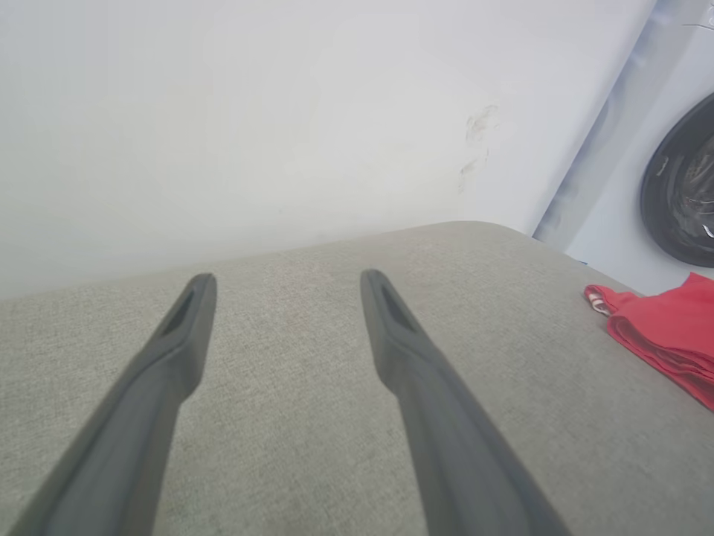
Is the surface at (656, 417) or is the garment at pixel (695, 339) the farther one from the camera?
the garment at pixel (695, 339)

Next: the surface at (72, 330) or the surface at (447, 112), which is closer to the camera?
the surface at (72, 330)

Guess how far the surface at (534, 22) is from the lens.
approximately 66.5 centimetres

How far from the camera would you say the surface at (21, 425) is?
approximately 15.7 centimetres

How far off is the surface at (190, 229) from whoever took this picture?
approximately 44.8 centimetres

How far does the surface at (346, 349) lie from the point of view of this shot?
approximately 26.0 centimetres

